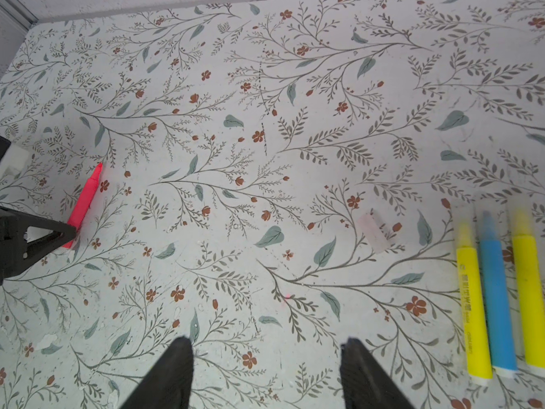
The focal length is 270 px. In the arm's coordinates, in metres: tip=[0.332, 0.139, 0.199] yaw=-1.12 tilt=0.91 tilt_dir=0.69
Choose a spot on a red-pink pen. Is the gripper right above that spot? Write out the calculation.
Red-pink pen: at (91, 186)
Spot straight below the gripper: (323, 333)
Offset right in the picture ≈ -0.310 m
Offset up in the picture ≈ 0.179 m
Picture right, in the arm's axes = (cos(yaw), sin(yaw)) = (cos(-1.12), sin(-1.12)) = (0.436, -0.900)
Picture up, in the arm's axes = (-sin(yaw), cos(yaw)) = (0.900, 0.436)
Move = offset right × picture right + offset up × picture up = -0.310 × (0.436, -0.900) + 0.179 × (0.900, 0.436) = (0.026, 0.357) m
Target = tip + move = (0.332, 0.139) + (0.026, 0.357) = (0.358, 0.496) m
Length of the move = √(0.026² + 0.357²) = 0.358 m
Lined up (within 0.02 m)? 0.358 ≥ 0.02, so no
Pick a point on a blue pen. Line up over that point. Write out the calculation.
Blue pen: at (491, 259)
Spot straight below the gripper: (323, 333)
Offset right in the picture ≈ 0.146 m
Offset up in the picture ≈ 0.052 m
Picture right, in the arm's axes = (cos(yaw), sin(yaw)) = (cos(-1.12), sin(-1.12)) = (0.436, -0.900)
Picture up, in the arm's axes = (-sin(yaw), cos(yaw)) = (0.900, 0.436)
Move = offset right × picture right + offset up × picture up = 0.146 × (0.436, -0.900) + 0.052 × (0.900, 0.436) = (0.110, -0.109) m
Target = tip + move = (0.332, 0.139) + (0.110, -0.109) = (0.442, 0.030) m
Length of the move = √(0.110² + (-0.109)²) = 0.155 m
Lined up already (within 0.02 m)? 0.155 ≥ 0.02, so no
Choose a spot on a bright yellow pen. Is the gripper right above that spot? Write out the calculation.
Bright yellow pen: at (475, 327)
Spot straight below the gripper: (323, 333)
Offset right in the picture ≈ 0.122 m
Offset up in the picture ≈ 0.004 m
Picture right, in the arm's axes = (cos(yaw), sin(yaw)) = (cos(-1.12), sin(-1.12)) = (0.436, -0.900)
Picture up, in the arm's axes = (-sin(yaw), cos(yaw)) = (0.900, 0.436)
Move = offset right × picture right + offset up × picture up = 0.122 × (0.436, -0.900) + 0.004 × (0.900, 0.436) = (0.057, -0.108) m
Target = tip + move = (0.332, 0.139) + (0.057, -0.108) = (0.389, 0.031) m
Length of the move = √(0.057² + (-0.108)²) = 0.122 m
Lined up (within 0.02 m)? 0.122 ≥ 0.02, so no
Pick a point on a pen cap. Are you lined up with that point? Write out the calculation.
Pen cap: at (521, 220)
Spot straight below the gripper: (323, 333)
Offset right in the picture ≈ 0.178 m
Offset up in the picture ≈ 0.083 m
Picture right, in the arm's axes = (cos(yaw), sin(yaw)) = (cos(-1.12), sin(-1.12)) = (0.436, -0.900)
Picture up, in the arm's axes = (-sin(yaw), cos(yaw)) = (0.900, 0.436)
Move = offset right × picture right + offset up × picture up = 0.178 × (0.436, -0.900) + 0.083 × (0.900, 0.436) = (0.152, -0.124) m
Target = tip + move = (0.332, 0.139) + (0.152, -0.124) = (0.484, 0.015) m
Length of the move = √(0.152² + (-0.124)²) = 0.196 m
Lined up (within 0.02 m)? 0.196 ≥ 0.02, so no
